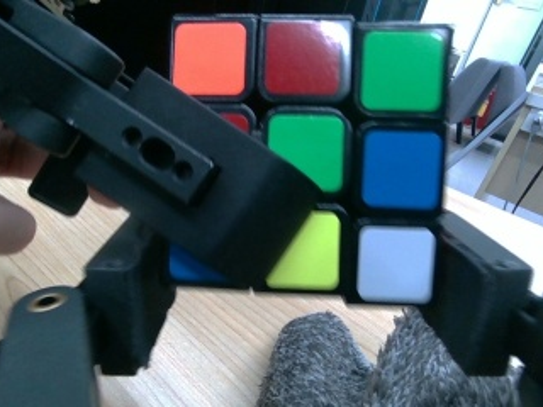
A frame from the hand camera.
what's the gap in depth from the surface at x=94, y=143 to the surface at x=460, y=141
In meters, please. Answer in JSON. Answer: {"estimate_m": 3.413}
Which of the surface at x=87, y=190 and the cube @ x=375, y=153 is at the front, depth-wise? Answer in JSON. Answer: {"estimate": "cube @ x=375, y=153"}
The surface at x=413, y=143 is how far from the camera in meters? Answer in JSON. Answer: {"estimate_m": 0.063}
